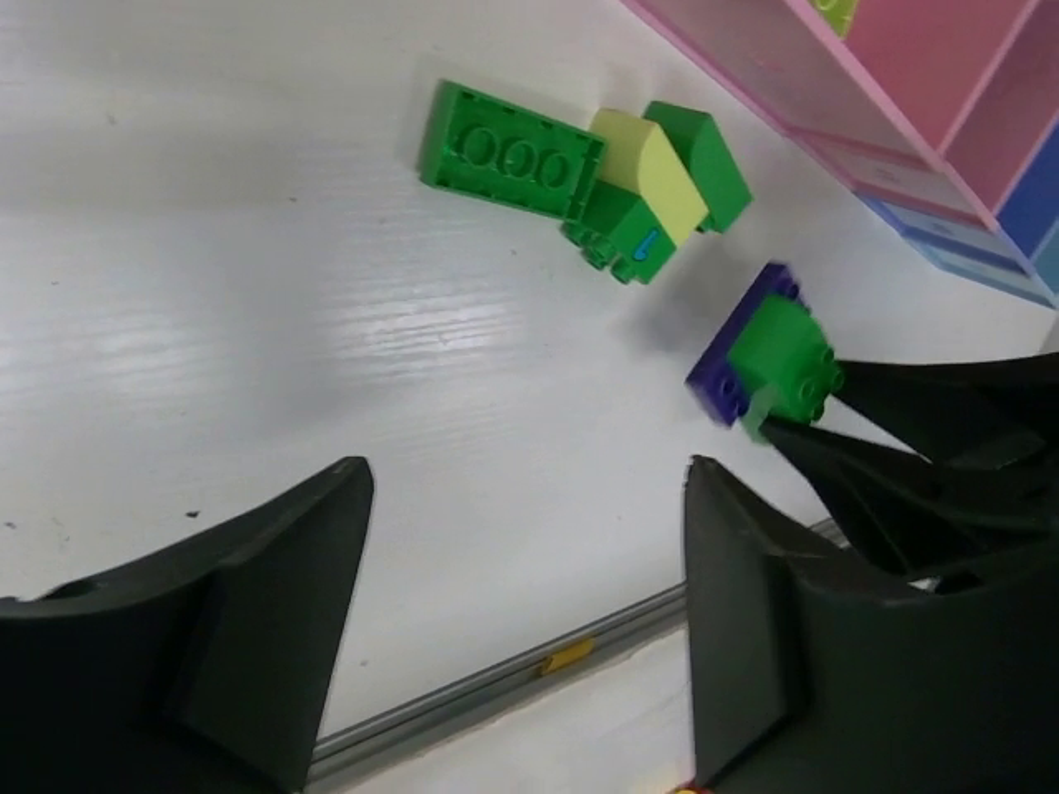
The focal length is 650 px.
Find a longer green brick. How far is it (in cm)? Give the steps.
Pixel: (490, 149)
Edge pixels: (497, 202), (524, 110)
Span in pixels = √((524 - 497)² + (202 - 110)²) = 96 px
Physical span ≈ 3.1 cm
Depth = focal length · physical span / span in pixels = 650 · 3.1 / 96 = 21.0 cm
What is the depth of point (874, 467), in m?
0.226
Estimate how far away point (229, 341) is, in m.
0.206
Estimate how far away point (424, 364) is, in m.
0.252
